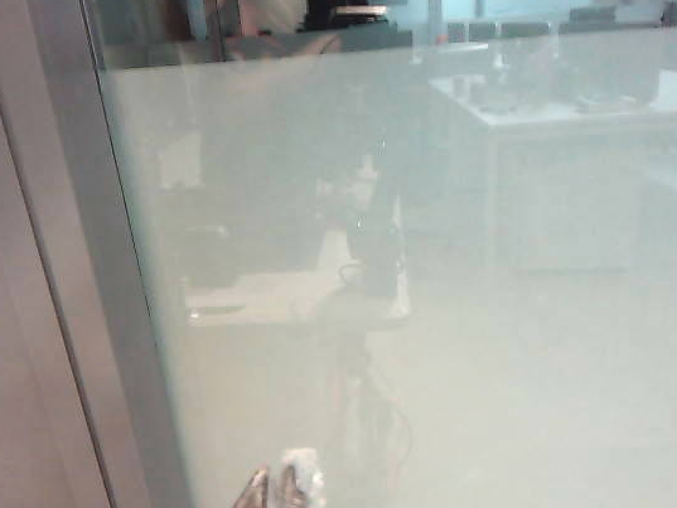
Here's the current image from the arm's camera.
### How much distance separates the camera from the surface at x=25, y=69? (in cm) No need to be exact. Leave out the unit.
30

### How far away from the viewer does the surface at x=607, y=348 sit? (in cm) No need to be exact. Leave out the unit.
39

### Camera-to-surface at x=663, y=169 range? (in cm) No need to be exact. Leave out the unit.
35

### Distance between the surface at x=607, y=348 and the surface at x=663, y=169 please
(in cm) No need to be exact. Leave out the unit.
12

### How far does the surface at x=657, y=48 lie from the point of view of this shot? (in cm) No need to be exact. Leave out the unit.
33

